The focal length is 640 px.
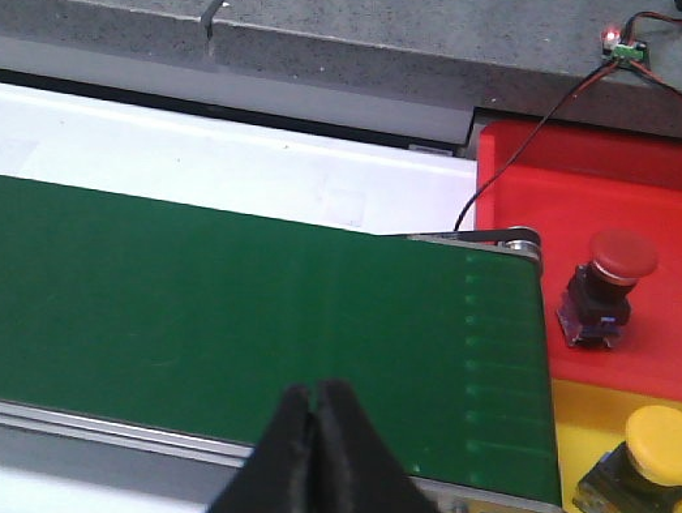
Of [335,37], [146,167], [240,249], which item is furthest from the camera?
[146,167]

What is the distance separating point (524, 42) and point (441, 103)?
7.8 cm

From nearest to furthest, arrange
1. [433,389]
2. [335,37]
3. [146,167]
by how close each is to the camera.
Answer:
[433,389]
[335,37]
[146,167]

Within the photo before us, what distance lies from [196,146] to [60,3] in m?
0.152

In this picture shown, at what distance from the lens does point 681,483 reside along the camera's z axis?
29.2cm

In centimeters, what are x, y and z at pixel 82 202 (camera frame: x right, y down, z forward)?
(-15.6, -3.2, 38.4)

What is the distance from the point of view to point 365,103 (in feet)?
1.787

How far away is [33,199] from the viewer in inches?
15.13

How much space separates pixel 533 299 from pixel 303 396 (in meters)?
0.278

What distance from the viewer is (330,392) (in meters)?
0.107

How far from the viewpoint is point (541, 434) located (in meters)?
0.304

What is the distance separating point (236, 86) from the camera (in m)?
0.554

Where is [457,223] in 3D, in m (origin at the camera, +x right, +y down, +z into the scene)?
(0.085, -0.024, 0.473)

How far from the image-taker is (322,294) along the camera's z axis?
351mm

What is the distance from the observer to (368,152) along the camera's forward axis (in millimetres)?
561

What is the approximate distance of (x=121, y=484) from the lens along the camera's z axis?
1.118 feet

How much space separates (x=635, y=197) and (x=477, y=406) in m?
0.307

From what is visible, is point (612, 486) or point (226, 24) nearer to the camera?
point (612, 486)

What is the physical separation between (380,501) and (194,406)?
0.239 metres

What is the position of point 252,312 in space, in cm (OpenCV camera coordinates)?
(-4.7, 3.0, 33.9)

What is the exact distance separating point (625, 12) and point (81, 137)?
478 mm

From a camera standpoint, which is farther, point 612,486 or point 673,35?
point 673,35

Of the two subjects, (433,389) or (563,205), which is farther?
(563,205)
